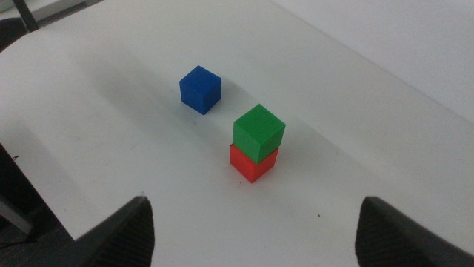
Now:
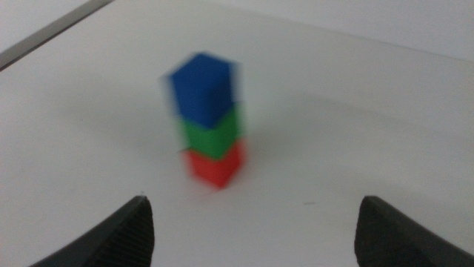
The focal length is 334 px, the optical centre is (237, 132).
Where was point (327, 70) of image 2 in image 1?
[367, 103]
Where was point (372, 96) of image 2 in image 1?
[396, 140]
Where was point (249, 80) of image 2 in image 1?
[297, 92]
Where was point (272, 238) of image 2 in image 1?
[281, 235]
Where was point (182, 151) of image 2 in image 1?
[227, 140]
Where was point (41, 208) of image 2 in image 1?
[108, 154]
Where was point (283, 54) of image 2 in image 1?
[333, 76]
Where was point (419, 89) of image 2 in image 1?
[438, 147]
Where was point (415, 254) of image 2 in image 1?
on the gripper
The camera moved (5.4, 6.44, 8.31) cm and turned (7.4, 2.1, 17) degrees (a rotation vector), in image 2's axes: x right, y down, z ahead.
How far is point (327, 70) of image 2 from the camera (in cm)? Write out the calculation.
Match in image 1: (367, 103)
Lens distortion: small
Without the rotation = (367, 103) rotated by (-7.4, -2.1, -17) degrees = (345, 112)
Disparity in y = 112 - 70 = 42 px
Pixels from centre = 112 - 132 = -20 px
Depth = (focal length · move down - pixels from centre · move ahead) / disparity = (334 · 6.44 - (-20) · 8.31) / 42 = (2150.96 - (-166.2)) / 42 = 2317.16 / 42 = 55.2 cm
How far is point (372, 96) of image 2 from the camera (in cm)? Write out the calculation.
Match in image 1: (396, 140)
Lens distortion: small
Without the rotation = (396, 140) rotated by (-7.4, -2.1, -17) degrees = (384, 138)
Disparity in y = 138 - 96 = 42 px
Pixels from centre = 138 - 132 = 6 px
Depth = (focal length · move down - pixels from centre · move ahead) / disparity = (334 · 6.44 - 6 · 8.31) / 42 = (2150.96 - 49.86) / 42 = 2101.1 / 42 = 50.0 cm
